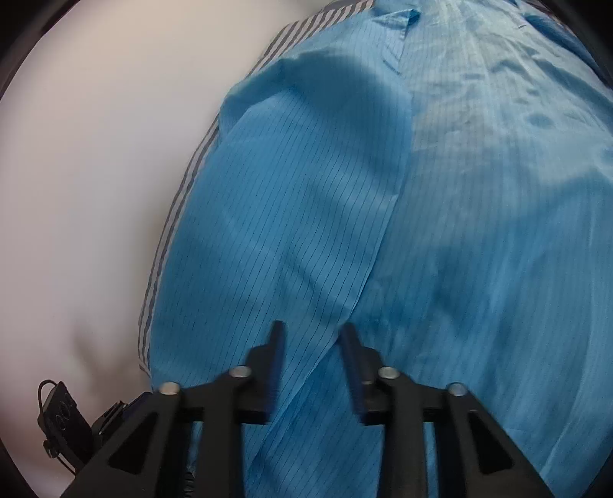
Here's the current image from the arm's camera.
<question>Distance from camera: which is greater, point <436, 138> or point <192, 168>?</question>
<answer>Point <192, 168> is the farther one.</answer>
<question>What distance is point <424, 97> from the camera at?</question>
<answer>The depth is 0.137 m.</answer>
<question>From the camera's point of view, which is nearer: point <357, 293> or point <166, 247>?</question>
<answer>Pretty sure it's point <357, 293>.</answer>
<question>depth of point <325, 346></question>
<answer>Maybe 0.135 m.</answer>
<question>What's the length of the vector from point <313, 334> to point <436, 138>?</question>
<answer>Estimated: 0.149 m.</answer>
